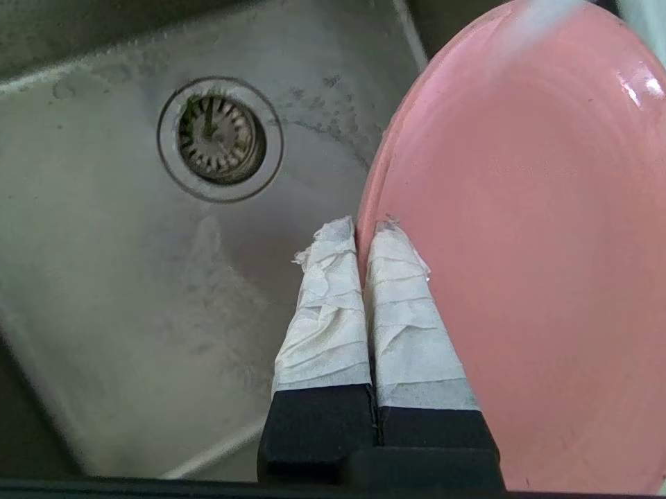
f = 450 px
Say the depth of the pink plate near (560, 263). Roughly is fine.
188 mm

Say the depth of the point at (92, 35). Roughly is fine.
362 mm

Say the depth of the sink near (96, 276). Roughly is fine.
392 mm

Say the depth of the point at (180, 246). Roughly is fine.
418 mm

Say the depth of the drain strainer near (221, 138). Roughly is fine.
435 mm

